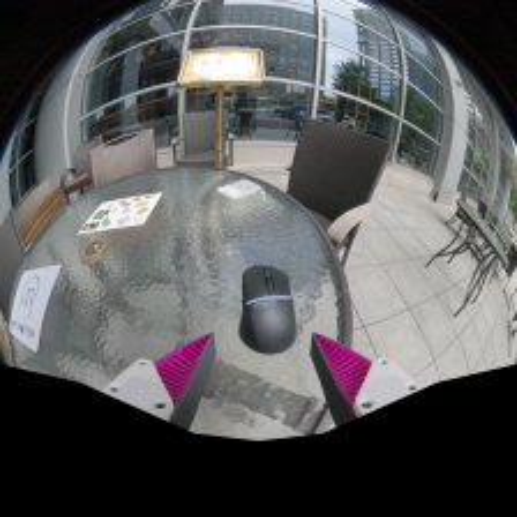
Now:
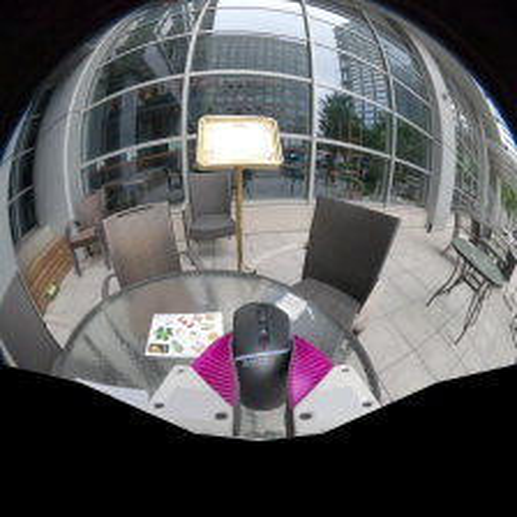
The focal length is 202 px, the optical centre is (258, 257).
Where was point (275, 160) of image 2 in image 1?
[257, 78]
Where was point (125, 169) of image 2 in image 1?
[125, 118]
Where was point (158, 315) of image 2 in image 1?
[104, 202]
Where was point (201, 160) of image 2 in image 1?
[182, 80]
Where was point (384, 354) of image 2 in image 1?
[375, 305]
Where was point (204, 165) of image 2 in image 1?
[183, 83]
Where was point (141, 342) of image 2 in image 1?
[81, 225]
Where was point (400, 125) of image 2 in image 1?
[411, 93]
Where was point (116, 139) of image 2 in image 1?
[116, 90]
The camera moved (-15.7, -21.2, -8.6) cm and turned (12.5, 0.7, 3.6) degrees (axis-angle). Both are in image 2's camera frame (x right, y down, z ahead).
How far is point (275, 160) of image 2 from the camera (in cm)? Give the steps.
Same point in image 1: (257, 78)
Lens distortion: too large to triangulate
Depth by eye ~ 95.3 cm
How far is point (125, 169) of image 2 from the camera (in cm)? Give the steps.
Same point in image 1: (125, 118)
Lens distortion: too large to triangulate
Depth by eye ~ 228.6 cm
